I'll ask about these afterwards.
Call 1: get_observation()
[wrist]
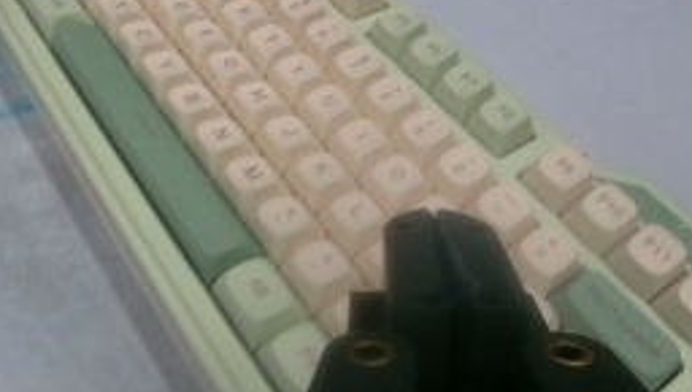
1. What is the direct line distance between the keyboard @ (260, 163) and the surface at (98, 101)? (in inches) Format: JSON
{"estimate_in": 2.3}
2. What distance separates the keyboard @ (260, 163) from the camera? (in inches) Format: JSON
{"estimate_in": 7.3}
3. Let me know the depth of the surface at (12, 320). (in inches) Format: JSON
{"estimate_in": 6.9}
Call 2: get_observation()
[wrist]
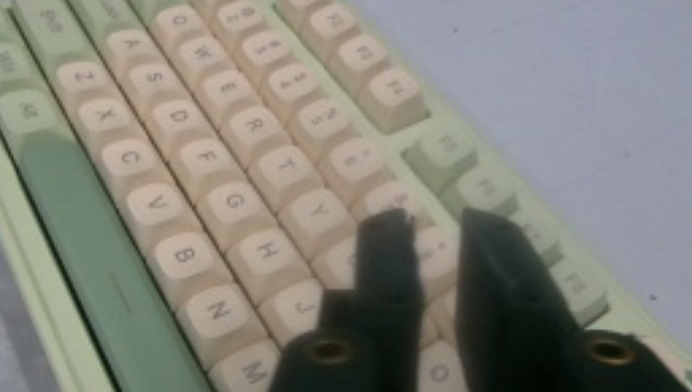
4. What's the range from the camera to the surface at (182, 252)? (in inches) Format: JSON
{"estimate_in": 6.2}
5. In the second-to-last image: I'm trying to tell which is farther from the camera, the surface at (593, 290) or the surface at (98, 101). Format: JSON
{"estimate": "surface at (98, 101)"}
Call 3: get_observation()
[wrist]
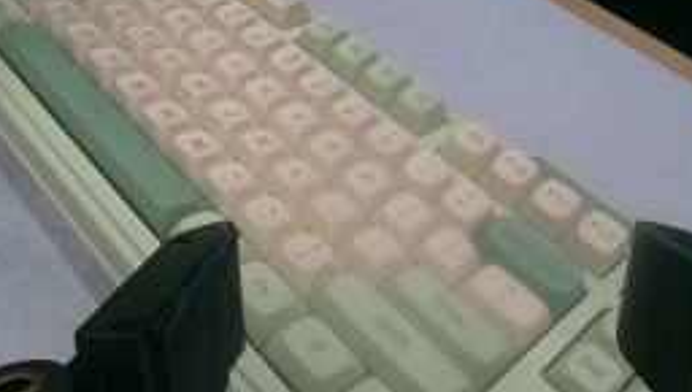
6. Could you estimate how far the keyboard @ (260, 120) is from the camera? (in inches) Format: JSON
{"estimate_in": 8.7}
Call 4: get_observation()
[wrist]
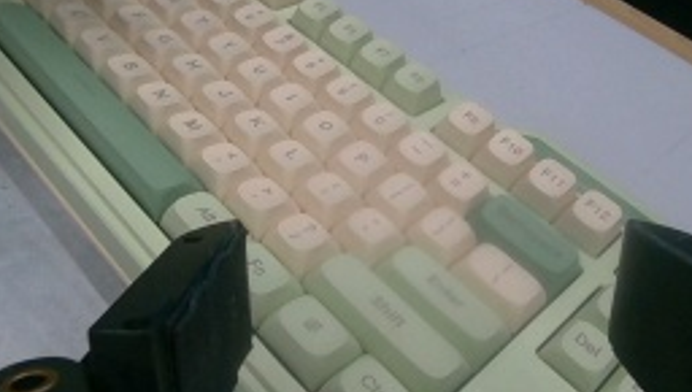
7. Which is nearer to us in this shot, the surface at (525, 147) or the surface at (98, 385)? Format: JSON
{"estimate": "surface at (98, 385)"}
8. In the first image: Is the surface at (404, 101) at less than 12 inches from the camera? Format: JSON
{"estimate": true}
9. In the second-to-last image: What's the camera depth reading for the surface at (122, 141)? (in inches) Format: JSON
{"estimate_in": 7.7}
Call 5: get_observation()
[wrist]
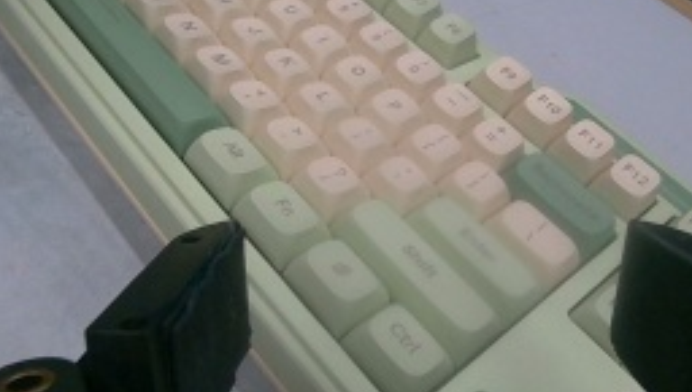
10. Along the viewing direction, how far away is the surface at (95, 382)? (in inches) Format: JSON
{"estimate_in": 2.7}
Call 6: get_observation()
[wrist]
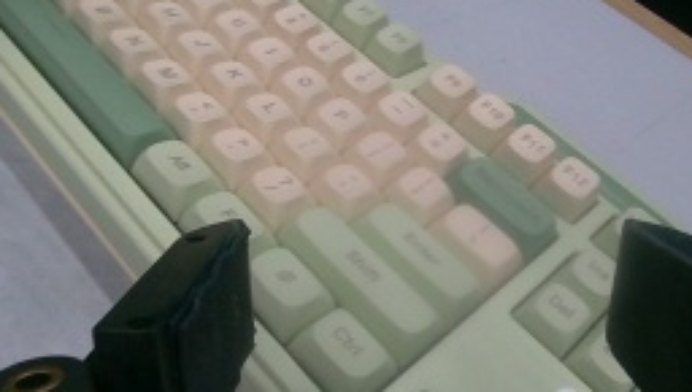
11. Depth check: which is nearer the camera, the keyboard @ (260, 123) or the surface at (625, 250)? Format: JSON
{"estimate": "surface at (625, 250)"}
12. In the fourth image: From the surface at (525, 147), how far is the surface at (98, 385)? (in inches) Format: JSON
{"estimate_in": 6.8}
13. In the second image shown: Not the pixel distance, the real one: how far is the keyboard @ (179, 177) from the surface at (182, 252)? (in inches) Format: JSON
{"estimate_in": 1.1}
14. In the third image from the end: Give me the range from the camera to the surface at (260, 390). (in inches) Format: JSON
{"estimate_in": 5.7}
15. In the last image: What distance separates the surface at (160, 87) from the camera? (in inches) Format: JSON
{"estimate_in": 7.4}
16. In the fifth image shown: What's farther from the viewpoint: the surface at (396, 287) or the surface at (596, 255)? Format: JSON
{"estimate": "surface at (596, 255)"}
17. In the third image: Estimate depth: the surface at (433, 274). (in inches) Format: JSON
{"estimate_in": 7.1}
